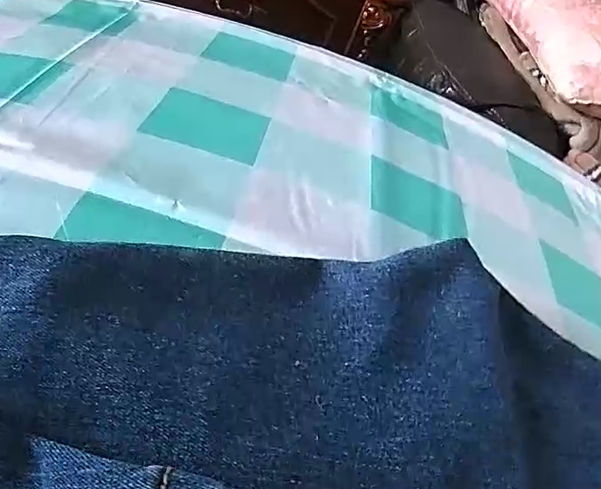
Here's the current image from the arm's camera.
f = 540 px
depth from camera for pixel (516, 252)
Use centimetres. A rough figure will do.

29 centimetres

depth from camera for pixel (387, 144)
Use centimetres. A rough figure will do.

32 centimetres

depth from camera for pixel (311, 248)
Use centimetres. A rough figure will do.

22 centimetres

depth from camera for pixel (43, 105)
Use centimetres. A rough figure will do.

24 centimetres

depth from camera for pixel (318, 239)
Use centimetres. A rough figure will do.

22 centimetres

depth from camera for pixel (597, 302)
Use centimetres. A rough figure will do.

29 centimetres

